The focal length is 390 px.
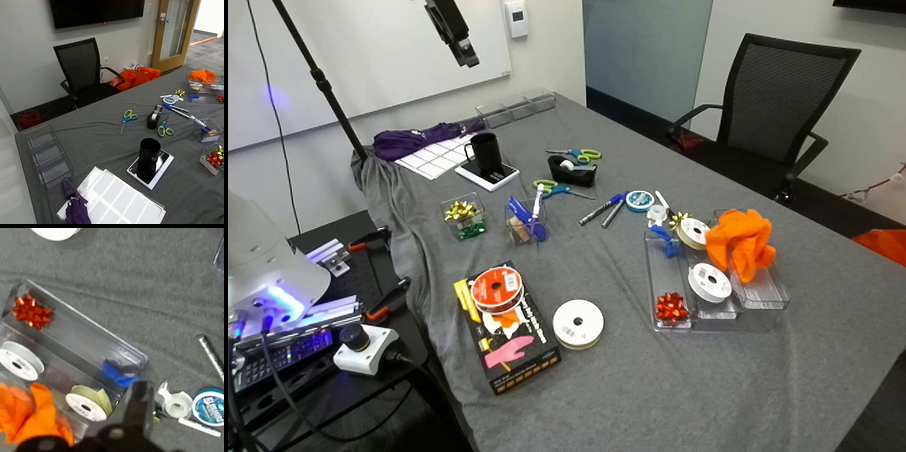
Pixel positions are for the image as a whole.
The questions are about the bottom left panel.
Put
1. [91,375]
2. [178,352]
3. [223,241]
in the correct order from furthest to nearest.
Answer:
[91,375]
[178,352]
[223,241]

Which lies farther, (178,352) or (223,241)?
(178,352)

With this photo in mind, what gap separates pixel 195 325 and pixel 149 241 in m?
0.154

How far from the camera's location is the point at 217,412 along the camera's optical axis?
2.277ft

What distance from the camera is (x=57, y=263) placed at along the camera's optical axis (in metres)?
0.678

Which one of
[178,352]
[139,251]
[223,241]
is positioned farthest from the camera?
[178,352]

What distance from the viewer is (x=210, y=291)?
0.598 metres

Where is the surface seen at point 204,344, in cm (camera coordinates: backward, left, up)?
(-63.5, -15.3, -0.8)

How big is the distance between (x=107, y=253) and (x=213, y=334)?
0.213 m

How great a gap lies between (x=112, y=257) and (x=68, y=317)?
151mm

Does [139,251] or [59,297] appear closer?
[139,251]

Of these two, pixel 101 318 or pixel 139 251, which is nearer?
pixel 139 251

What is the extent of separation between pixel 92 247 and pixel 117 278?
0.203ft

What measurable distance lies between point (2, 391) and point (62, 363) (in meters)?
0.136

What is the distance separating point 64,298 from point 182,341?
21.6 centimetres

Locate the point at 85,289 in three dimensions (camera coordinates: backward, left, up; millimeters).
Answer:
(-684, 43, 84)

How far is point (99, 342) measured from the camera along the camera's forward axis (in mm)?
730

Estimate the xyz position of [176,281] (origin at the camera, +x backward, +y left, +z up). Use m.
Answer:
(-0.612, -0.102, 0.092)

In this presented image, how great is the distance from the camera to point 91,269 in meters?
0.659

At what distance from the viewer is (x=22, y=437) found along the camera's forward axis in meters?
0.728

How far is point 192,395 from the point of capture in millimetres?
714

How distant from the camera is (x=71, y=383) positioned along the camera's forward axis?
0.777 meters

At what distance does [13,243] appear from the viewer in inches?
27.20
